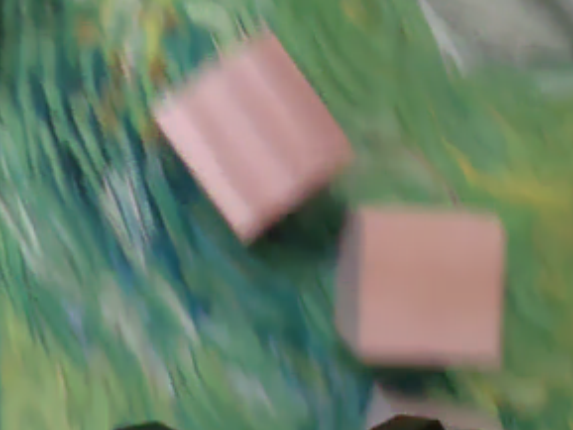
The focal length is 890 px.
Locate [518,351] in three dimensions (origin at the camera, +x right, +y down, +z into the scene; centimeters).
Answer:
(11.0, 6.5, 42.8)

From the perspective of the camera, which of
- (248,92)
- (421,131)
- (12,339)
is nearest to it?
(248,92)

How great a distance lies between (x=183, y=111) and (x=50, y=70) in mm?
78

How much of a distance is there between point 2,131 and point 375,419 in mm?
211

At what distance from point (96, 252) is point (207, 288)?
2.02 inches

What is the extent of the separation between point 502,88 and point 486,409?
151 mm

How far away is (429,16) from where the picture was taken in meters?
0.41

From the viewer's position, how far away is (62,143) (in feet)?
1.27

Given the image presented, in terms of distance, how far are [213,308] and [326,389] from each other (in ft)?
0.21

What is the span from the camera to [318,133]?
13.85 inches

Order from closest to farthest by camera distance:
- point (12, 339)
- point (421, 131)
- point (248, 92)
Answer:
point (248, 92) < point (12, 339) < point (421, 131)

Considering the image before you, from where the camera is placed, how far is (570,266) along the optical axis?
42.9cm

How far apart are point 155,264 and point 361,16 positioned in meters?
0.15

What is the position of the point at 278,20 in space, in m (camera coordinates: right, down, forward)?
(-0.004, -0.088, 0.401)

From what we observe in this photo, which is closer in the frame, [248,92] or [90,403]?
[248,92]

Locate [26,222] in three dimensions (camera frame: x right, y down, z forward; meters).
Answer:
(-0.112, 0.003, 0.387)

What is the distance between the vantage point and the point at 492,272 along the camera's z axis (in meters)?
0.36

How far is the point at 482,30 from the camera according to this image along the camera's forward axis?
1.350 feet

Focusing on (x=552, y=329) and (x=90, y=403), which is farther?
(x=552, y=329)

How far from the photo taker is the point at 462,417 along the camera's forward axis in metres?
0.42

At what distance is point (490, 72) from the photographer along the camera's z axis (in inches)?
16.29

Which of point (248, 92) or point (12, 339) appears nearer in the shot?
point (248, 92)

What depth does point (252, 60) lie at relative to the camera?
0.35 m
